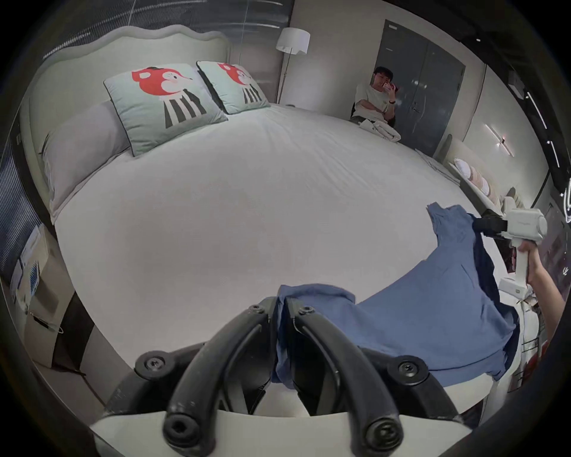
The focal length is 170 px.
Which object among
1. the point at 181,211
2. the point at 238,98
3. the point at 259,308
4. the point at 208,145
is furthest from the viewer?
the point at 238,98

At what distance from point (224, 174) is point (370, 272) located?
0.30m

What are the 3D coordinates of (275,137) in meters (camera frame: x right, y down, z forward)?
(-0.033, -0.289, 0.487)

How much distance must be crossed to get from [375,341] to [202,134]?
0.66 m

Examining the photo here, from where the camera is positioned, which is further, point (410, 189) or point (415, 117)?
point (415, 117)

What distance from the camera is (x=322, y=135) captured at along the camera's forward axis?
0.59m

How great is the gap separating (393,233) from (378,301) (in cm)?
14.8

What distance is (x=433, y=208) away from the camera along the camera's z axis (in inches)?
14.31

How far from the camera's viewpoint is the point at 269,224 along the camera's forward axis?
0.24m

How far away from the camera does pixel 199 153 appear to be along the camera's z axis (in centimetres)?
36.3

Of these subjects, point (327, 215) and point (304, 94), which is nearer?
point (327, 215)

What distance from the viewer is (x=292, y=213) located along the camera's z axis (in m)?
0.26

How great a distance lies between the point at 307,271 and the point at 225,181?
0.22 m

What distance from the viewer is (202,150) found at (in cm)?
37.5

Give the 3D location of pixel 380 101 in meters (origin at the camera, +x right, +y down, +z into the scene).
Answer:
(0.915, -1.230, 1.165)

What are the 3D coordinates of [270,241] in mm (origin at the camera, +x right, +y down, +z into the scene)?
(-20, 17, 218)

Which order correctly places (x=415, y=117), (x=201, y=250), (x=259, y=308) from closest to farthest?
(x=259, y=308)
(x=201, y=250)
(x=415, y=117)

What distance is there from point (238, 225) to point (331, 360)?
203mm

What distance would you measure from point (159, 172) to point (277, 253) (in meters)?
0.33

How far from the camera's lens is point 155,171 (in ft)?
0.97

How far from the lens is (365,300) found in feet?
0.58

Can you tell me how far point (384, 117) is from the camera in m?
1.26

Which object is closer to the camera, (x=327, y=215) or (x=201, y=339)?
(x=201, y=339)
